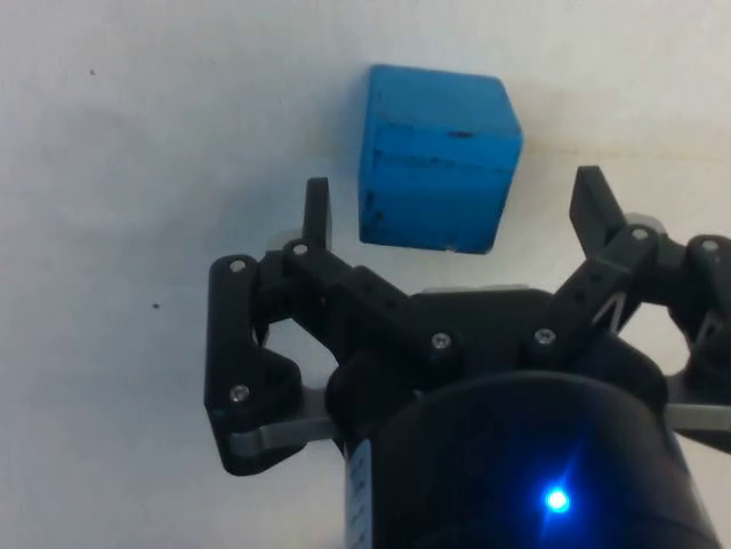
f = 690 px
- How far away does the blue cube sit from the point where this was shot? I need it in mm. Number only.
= 230
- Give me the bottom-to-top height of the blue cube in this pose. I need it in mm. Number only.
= 52
